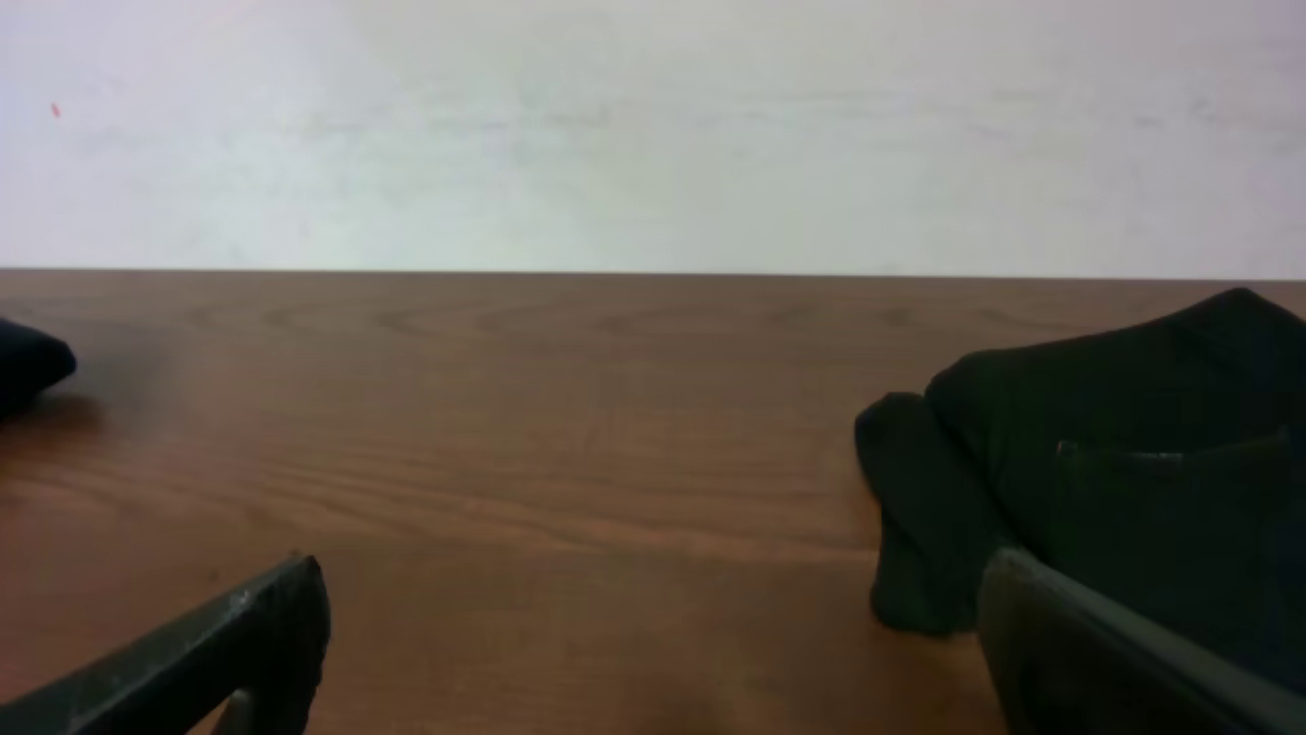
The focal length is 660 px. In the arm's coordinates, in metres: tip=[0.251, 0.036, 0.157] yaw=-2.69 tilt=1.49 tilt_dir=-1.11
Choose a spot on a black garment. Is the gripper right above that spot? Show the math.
Black garment: pixel (1098, 450)
Where the gripper would land: below the image
Error right in the image ≈ 0.194 m
Error up in the image ≈ 0.176 m
Image right, in the arm's axes = (cos(yaw), sin(yaw)) = (cos(-2.69), sin(-2.69)) = (-0.900, -0.436)
Image up, in the arm's axes = (-sin(yaw), cos(yaw)) = (0.436, -0.900)
Move = error right × image right + error up × image up = 0.194 × (-0.900, -0.436) + 0.176 × (0.436, -0.900) = (-0.098, -0.243) m
Target = tip + move = (0.251, 0.036) + (-0.098, -0.243) = (0.153, -0.207) m
Length of the move = √((-0.098)² + (-0.243)²) = 0.262 m
Lined up (within 0.02 m)? 0.262 ≥ 0.02, so no
